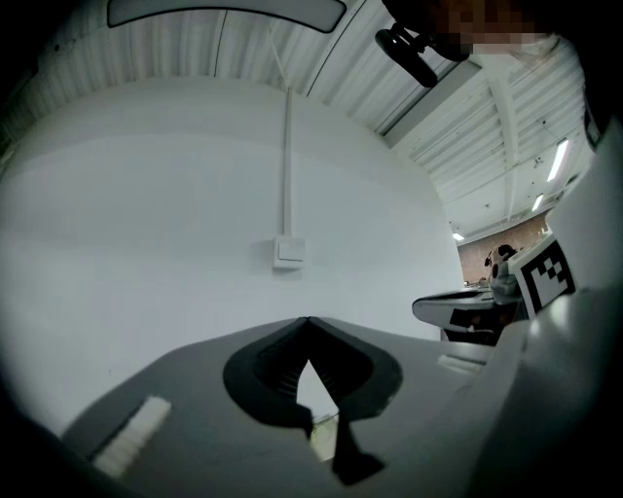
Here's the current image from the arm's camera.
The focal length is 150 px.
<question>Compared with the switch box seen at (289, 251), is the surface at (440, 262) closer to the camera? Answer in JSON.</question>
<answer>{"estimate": false}</answer>
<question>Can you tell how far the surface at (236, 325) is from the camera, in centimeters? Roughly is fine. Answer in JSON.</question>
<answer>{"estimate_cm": 31}</answer>
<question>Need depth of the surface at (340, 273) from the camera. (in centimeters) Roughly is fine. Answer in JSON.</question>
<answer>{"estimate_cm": 48}</answer>
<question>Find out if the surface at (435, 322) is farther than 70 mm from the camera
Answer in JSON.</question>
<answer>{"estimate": true}</answer>
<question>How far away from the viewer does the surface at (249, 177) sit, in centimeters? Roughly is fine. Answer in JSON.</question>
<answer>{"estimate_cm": 44}</answer>
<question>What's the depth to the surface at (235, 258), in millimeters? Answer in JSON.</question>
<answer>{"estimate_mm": 357}</answer>
